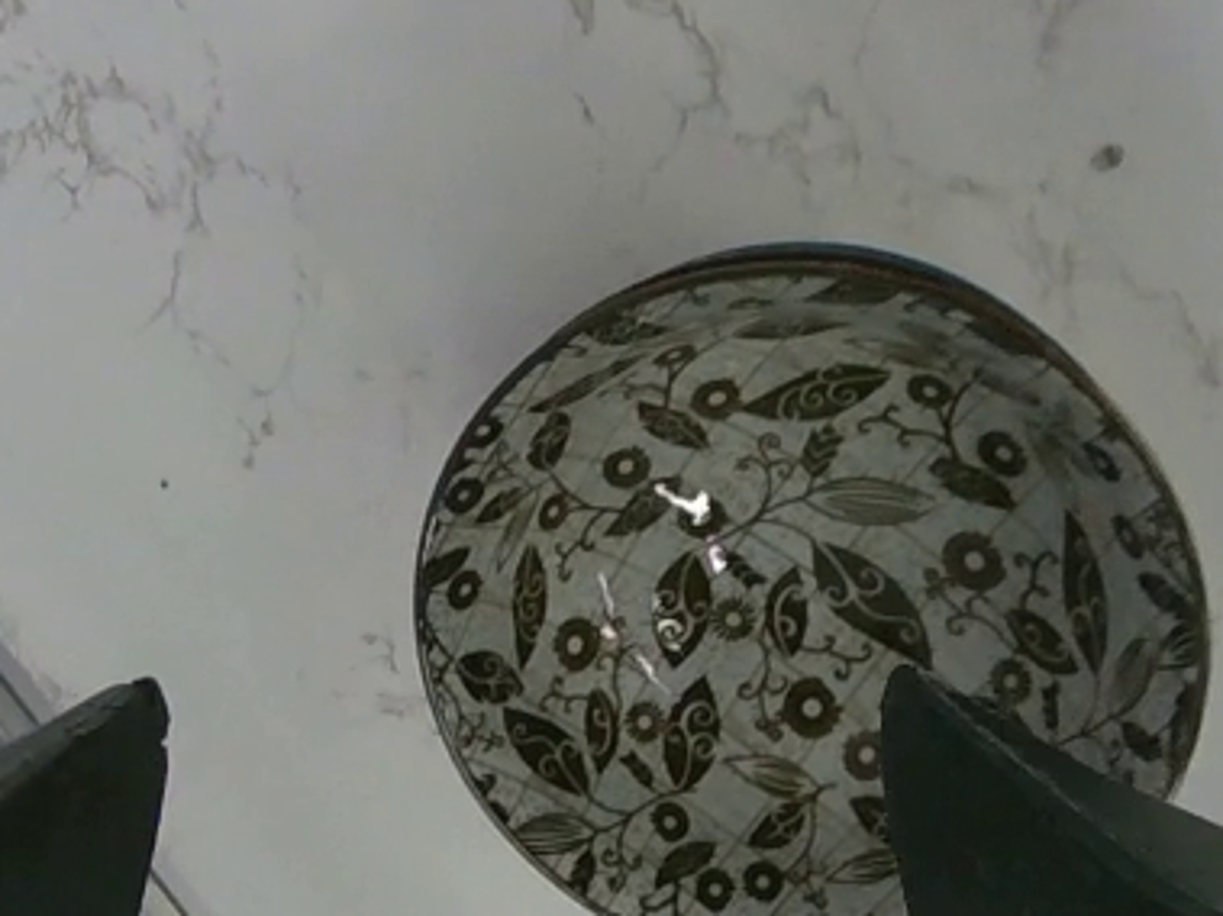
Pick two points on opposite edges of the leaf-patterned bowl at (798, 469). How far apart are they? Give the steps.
Physical size ≈ 11.6 cm
Edges: (498, 820), (1102, 395)
Apparent size = √((1102 - 498)² + (820 - 395)²) = 739 px
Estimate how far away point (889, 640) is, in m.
0.231
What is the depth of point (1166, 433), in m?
0.252
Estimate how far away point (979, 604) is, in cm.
22.1
